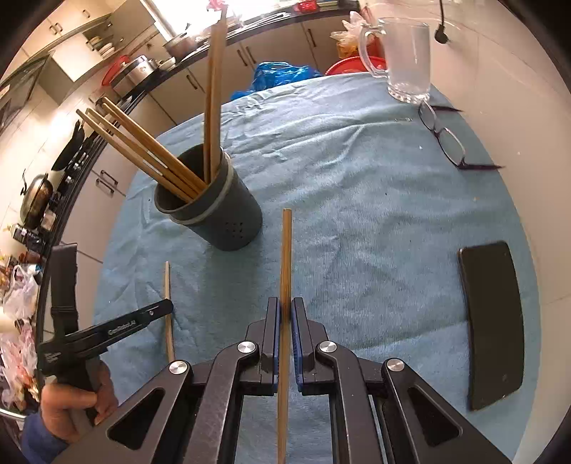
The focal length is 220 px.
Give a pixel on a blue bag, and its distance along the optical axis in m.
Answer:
(278, 76), 0.536 m

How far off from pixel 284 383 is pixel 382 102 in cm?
39.6

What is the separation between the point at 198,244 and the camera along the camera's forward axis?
273 mm

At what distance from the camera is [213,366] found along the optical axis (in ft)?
0.21

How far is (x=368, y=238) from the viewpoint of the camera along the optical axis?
0.675 feet

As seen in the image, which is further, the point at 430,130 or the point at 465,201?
the point at 430,130

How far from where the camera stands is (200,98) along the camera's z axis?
1.16 meters

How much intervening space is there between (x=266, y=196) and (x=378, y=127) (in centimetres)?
19.1

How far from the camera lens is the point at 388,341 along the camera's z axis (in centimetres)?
16.2

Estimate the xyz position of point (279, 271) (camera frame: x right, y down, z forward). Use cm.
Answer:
(-0.2, 2.5, 22.3)

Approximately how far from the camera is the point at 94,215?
0.75m

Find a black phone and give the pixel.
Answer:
[496, 321]

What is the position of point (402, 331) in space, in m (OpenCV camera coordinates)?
(0.106, 0.074, 0.161)

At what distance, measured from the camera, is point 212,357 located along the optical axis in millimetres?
206

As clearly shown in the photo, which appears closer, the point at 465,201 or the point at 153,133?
the point at 465,201

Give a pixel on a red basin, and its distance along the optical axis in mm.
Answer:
(353, 64), 567 mm

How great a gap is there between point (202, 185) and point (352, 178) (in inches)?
6.55

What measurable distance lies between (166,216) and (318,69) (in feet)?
4.18

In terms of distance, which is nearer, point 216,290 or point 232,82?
point 216,290

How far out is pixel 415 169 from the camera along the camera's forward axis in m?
0.22

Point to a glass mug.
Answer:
(407, 57)
